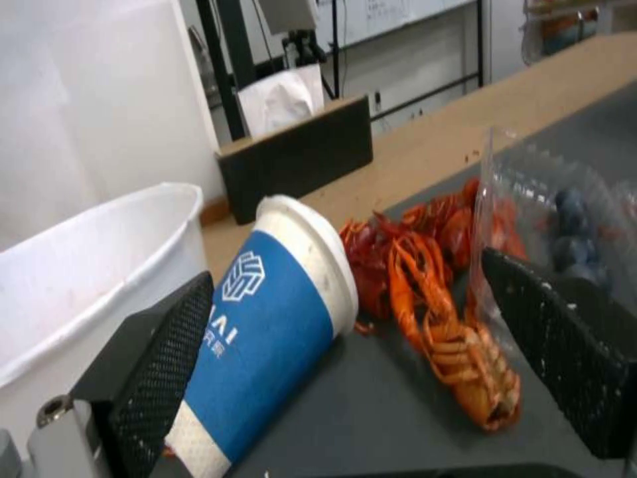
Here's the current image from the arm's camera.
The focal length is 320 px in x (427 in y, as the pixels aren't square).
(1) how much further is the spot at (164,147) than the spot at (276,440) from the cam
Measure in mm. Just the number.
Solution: 265
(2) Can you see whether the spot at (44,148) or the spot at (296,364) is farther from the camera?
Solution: spot at (44,148)
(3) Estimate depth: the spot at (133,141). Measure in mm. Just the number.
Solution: 442
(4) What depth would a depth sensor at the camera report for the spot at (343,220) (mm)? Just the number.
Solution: 388
